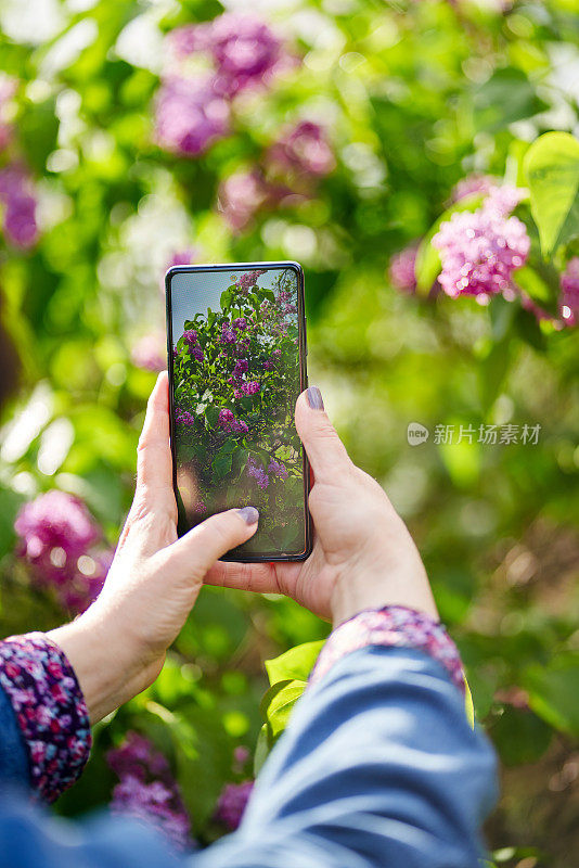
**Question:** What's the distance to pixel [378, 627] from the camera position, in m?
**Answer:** roughly 0.536 m

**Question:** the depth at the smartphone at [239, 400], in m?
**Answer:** roughly 0.688 m

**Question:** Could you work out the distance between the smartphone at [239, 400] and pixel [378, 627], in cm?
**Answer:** roughly 19.5 cm

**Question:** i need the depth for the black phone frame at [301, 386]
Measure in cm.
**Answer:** roughly 68.2 cm

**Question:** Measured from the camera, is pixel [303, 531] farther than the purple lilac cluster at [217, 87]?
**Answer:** nope

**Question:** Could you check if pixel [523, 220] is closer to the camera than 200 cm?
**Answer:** yep

